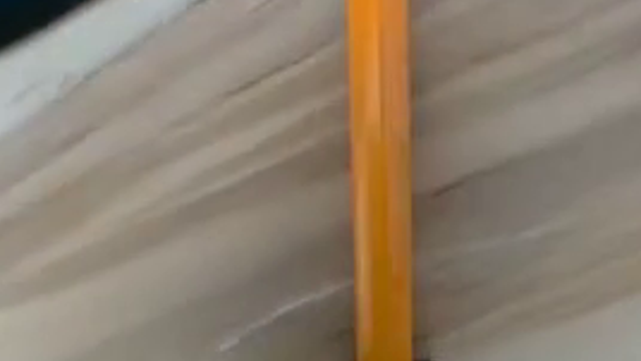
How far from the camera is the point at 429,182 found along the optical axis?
0.299ft

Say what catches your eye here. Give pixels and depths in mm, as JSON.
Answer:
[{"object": "orange pencil", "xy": [381, 149], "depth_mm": 88}]

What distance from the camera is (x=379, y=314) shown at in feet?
0.30

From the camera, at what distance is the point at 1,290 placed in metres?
0.09

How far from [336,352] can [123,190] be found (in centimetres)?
3.2

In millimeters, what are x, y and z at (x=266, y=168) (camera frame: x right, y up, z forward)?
(-6, 1, 91)

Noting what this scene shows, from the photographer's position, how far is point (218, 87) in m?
0.09

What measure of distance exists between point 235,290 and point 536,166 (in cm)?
3.8

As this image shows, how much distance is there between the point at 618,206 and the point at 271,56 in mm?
44

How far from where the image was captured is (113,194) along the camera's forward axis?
9.2 cm

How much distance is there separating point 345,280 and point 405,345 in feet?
0.04

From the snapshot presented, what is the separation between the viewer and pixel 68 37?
0.294ft

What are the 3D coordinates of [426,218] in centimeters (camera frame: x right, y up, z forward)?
(1.3, -0.5, 9.2)

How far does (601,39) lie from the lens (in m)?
0.09

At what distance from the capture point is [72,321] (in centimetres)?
9.4
